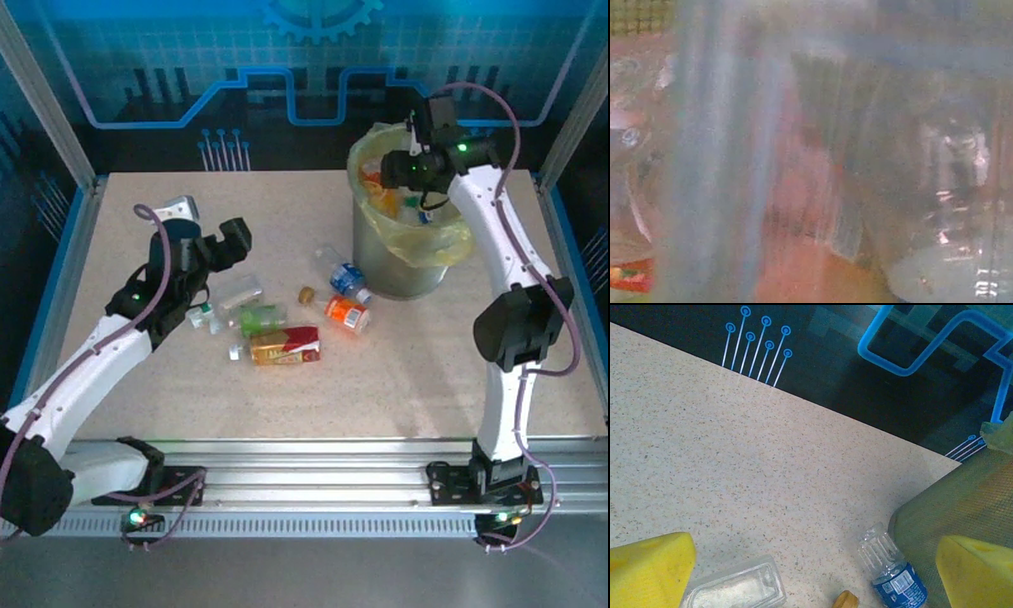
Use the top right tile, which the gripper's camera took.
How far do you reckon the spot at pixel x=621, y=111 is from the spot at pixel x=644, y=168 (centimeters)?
1.5 centimeters
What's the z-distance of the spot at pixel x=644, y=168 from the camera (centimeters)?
10.6 centimeters
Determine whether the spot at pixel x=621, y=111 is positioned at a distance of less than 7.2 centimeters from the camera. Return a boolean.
false
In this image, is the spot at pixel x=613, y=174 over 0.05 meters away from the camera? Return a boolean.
true
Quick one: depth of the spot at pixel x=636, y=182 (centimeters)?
10.5 centimeters
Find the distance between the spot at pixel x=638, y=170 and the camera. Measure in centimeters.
10.6 centimeters
